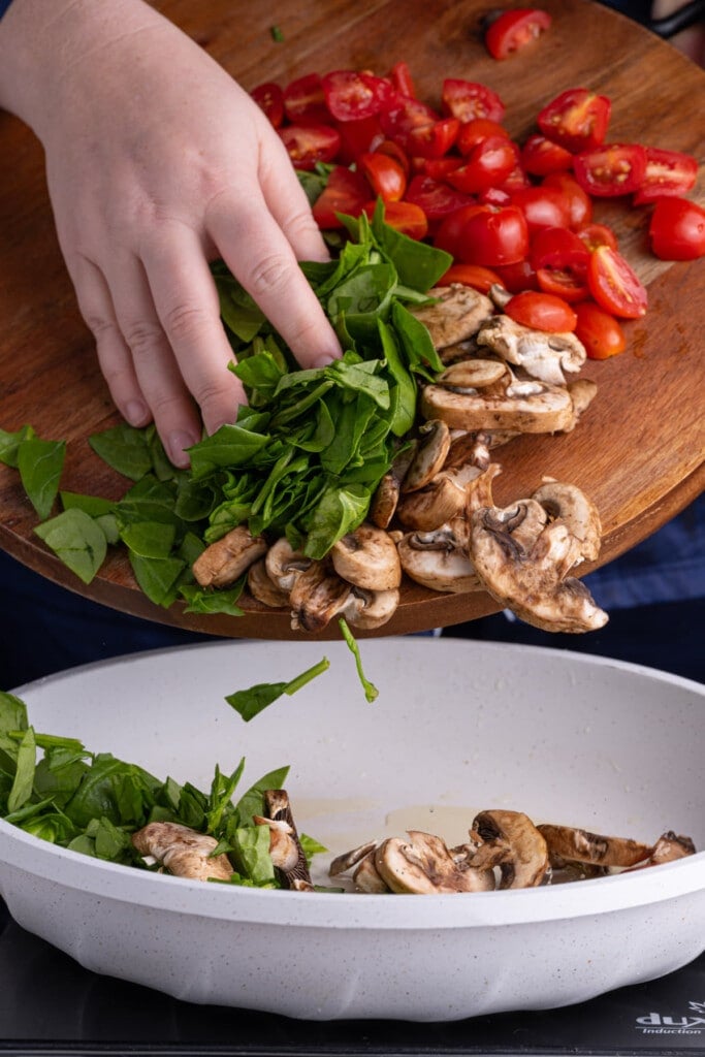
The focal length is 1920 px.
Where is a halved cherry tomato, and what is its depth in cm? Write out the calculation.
Location: (492, 236)
Opposite edges: (455, 254), (525, 225)
Apparent size = √((525 − 455)² + (254 − 225)²) = 76 px
Real size ≈ 2.8 cm
Distance = focal length × real size ÷ apparent size = 1920 × 2.8 ÷ 76 = 70.7 cm
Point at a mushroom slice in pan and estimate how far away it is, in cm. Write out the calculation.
Location: (426, 867)
Opposite edges: (375, 853), (493, 885)
Apparent size = √((493 − 375)² + (885 − 853)²) = 122 px
Real size ≈ 3.9 cm
Distance = focal length × real size ÷ apparent size = 1920 × 3.9 ÷ 122 = 61.4 cm
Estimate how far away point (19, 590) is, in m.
0.822
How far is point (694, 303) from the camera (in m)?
0.721
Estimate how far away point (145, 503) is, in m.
0.665
